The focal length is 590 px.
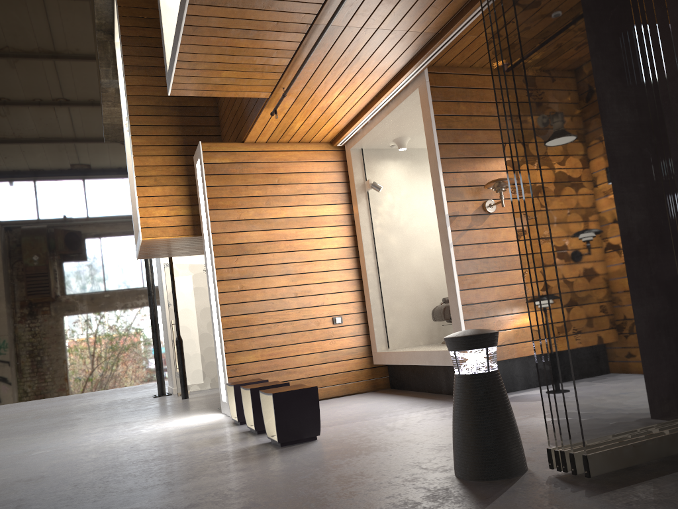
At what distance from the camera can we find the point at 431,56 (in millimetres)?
5039

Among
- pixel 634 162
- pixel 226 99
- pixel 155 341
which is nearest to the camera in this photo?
pixel 634 162

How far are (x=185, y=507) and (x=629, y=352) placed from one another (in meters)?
2.24

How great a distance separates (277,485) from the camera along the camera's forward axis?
3.12 meters

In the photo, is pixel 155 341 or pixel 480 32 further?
pixel 155 341

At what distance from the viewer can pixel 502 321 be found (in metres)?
5.31

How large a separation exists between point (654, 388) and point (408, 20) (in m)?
3.24

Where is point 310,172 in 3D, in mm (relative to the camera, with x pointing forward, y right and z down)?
(7065, -347, -1338)

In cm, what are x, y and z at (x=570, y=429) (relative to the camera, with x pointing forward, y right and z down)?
(256, 101, 63)

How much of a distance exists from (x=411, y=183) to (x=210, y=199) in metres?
2.48

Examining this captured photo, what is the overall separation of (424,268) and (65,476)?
4572mm

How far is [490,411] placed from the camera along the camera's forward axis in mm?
2754

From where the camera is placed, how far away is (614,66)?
2807 mm

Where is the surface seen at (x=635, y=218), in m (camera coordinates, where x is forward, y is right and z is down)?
(2.74, 1.38, -0.31)

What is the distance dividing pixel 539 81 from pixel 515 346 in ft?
10.4

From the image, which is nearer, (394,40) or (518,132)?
(518,132)

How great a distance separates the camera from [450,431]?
397cm

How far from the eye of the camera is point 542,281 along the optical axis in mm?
2672

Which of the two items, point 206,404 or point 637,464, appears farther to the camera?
point 206,404

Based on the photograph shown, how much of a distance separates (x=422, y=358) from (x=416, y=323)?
1262 millimetres

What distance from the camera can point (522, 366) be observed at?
5.54 m

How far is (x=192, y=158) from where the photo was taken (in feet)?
25.4

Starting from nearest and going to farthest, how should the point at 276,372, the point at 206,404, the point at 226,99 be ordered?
1. the point at 276,372
2. the point at 226,99
3. the point at 206,404
